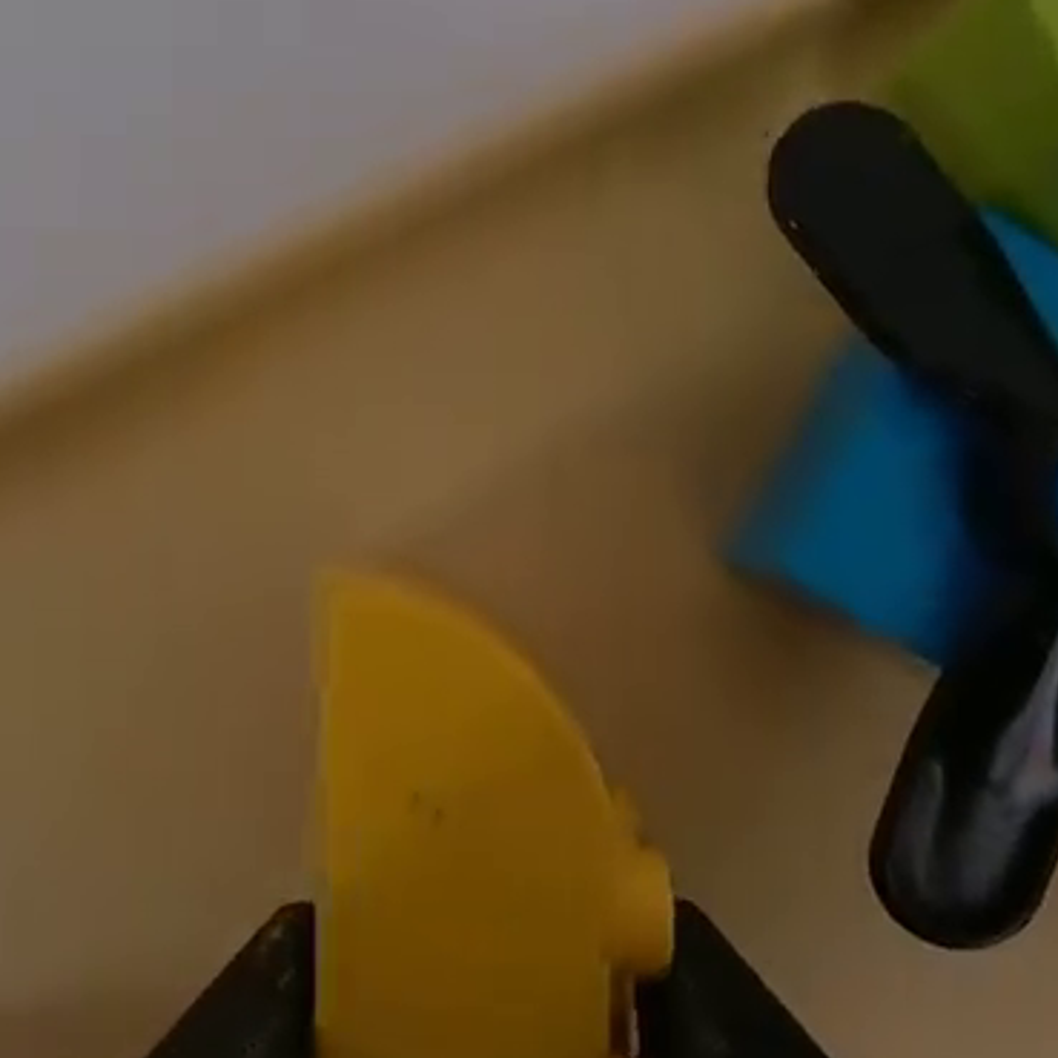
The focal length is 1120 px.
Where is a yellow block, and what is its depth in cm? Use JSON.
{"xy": [494, 901], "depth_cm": 8.0}
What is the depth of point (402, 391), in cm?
10.6
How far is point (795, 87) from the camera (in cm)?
10.6
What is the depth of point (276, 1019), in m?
0.077
